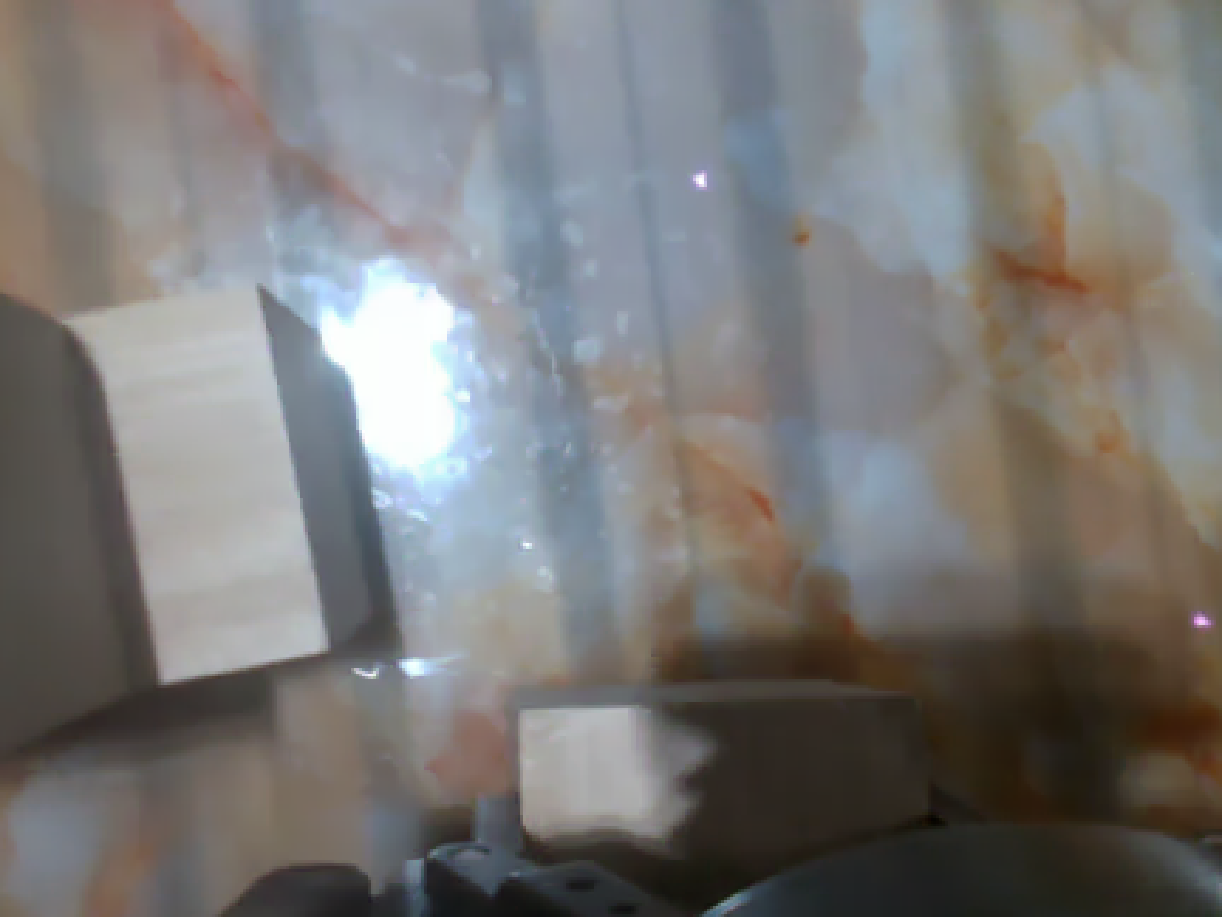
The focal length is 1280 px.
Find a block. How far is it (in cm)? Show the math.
Pixel: (725, 779)
Edge pixels: (522, 796), (927, 778)
Size in the image = sqrt((927 - 522)^2 + (796 - 778)^2) = 405 px
Real size: about 5.8 cm
Distance = focal length * real size / size in the image = 1280 * 5.8 / 405 = 18.3 cm
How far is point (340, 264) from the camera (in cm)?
25.5
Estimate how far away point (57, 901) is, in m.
0.261
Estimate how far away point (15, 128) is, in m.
0.257
